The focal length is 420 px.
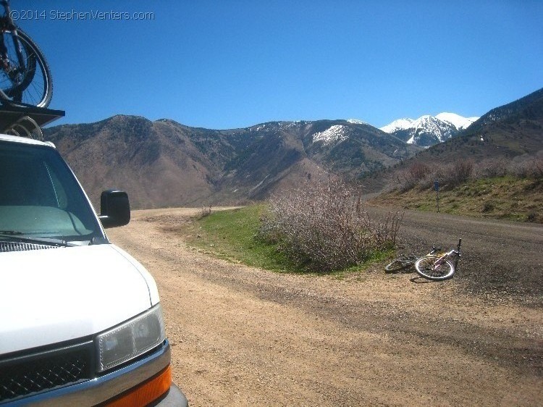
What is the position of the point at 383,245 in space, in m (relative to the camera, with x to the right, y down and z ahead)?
(2.78, 1.05, 10.55)

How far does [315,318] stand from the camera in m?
5.88

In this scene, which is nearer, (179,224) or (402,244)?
(402,244)

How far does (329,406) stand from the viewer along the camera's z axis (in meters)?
3.53

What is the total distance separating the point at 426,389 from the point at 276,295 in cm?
375

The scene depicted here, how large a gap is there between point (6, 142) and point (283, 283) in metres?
5.91

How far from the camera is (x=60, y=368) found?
1.77 metres

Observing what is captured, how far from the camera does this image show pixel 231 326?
5.52 meters

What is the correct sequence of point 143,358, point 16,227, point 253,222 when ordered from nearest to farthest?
point 143,358, point 16,227, point 253,222

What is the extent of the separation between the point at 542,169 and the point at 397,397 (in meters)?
20.3

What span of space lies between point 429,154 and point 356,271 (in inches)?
2302

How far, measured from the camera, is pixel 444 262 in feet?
28.0

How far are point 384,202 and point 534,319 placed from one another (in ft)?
77.4

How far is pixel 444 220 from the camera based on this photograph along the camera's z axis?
16375 millimetres

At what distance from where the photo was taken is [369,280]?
8453 millimetres

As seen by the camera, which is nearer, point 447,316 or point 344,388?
point 344,388

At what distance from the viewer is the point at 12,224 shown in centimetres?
282

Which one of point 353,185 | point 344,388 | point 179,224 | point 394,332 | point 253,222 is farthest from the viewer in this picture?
point 179,224

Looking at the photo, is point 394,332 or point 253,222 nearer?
point 394,332

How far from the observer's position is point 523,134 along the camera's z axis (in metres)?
65.0

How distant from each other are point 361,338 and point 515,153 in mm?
59889

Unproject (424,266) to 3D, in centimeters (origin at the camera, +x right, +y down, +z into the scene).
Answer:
(306, 127, 848)

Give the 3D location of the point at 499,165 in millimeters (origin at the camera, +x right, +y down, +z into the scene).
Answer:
(13245, -2204, 24625)
